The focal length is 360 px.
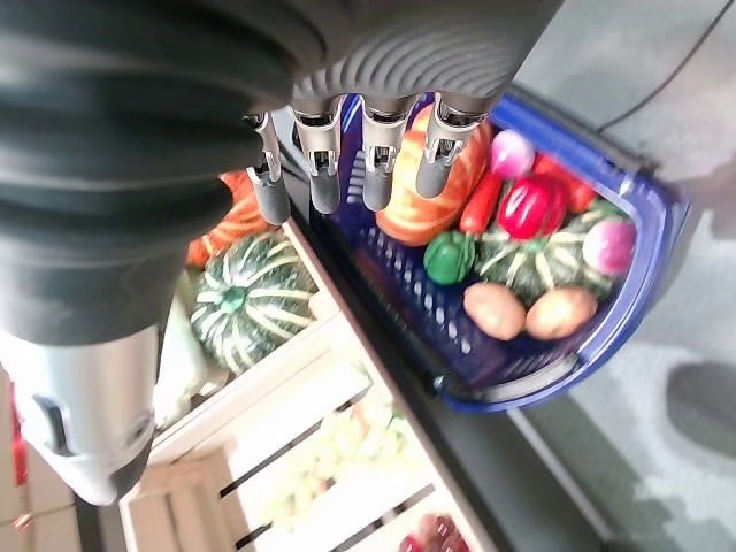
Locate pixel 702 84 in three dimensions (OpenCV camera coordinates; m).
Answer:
(0.493, -0.301, 0.506)

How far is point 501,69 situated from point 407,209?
1.472 ft

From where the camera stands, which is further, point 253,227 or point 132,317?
point 253,227

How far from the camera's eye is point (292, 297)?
50.1 centimetres

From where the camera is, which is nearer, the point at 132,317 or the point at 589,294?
the point at 132,317

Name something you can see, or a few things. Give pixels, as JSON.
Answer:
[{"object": "basket", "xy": [645, 231]}]

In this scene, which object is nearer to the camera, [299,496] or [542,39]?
[299,496]

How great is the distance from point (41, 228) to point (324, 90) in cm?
6.8

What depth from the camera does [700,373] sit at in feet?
1.807

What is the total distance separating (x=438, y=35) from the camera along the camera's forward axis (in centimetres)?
7.4

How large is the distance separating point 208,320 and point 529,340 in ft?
1.517

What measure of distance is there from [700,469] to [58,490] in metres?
0.904

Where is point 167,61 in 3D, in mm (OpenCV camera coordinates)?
(-22, -29, 45)

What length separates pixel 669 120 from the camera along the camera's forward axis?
0.537 m

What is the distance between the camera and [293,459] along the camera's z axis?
0.549 m

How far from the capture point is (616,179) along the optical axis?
0.303m

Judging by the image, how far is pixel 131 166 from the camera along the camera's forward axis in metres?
0.047

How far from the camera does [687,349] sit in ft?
1.835
